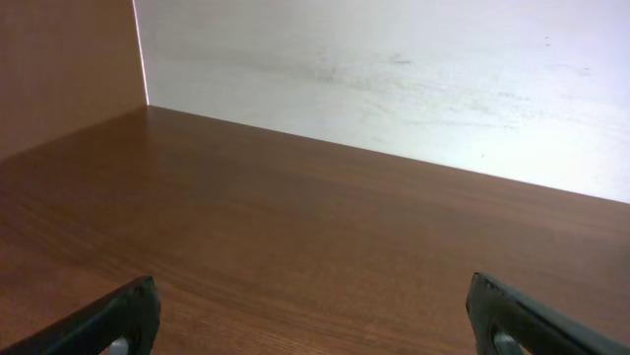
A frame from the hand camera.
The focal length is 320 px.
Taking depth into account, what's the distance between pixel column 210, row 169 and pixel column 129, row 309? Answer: 44.0 centimeters
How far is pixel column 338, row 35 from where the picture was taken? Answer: 55.4 centimeters
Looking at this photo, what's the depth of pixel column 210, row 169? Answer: 50.2 centimeters
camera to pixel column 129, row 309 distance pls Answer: 8.0 centimeters
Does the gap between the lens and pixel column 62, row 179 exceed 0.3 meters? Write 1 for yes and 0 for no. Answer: 1
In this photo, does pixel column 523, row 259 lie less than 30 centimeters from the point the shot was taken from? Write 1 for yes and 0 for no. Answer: 0
